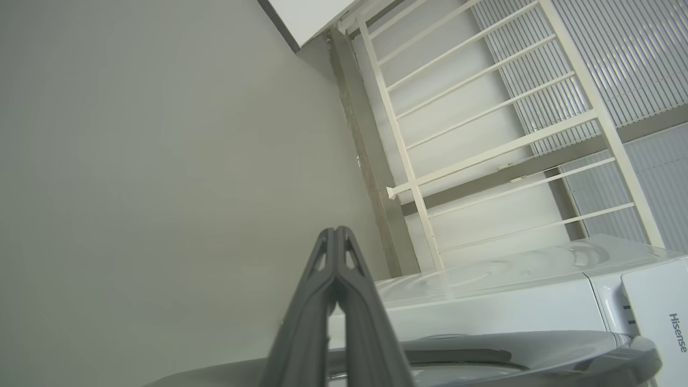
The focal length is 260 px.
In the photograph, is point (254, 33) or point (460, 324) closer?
point (460, 324)

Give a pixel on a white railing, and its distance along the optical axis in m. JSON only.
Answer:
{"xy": [484, 135], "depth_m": 1.101}

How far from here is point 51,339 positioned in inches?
14.49

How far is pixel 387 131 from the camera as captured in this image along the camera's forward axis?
133.7cm

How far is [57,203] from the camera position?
0.43m

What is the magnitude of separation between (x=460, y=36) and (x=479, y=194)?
68.7 cm

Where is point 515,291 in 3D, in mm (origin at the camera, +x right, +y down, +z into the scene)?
(279, 167, 414)

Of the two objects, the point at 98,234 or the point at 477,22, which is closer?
the point at 98,234

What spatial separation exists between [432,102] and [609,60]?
663mm

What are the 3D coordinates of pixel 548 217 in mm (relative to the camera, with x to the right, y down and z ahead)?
(839, 123, 1044)

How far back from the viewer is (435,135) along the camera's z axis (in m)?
1.18

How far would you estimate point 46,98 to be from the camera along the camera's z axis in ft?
1.50

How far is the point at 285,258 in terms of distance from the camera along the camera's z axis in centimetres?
78.2

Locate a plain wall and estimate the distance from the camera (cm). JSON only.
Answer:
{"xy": [162, 162], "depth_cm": 59.3}

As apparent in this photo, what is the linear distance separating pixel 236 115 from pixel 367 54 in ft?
2.84

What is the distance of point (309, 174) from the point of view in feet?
3.27

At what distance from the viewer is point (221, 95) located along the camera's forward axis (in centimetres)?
78.6

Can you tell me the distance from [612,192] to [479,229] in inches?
19.12

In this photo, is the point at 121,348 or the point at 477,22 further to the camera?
the point at 477,22
